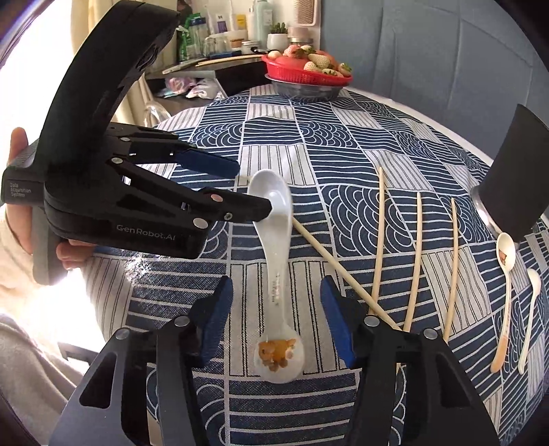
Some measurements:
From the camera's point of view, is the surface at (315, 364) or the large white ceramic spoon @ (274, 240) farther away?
the large white ceramic spoon @ (274, 240)
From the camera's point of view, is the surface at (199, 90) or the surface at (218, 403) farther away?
the surface at (199, 90)
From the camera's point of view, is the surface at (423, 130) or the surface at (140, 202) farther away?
the surface at (423, 130)
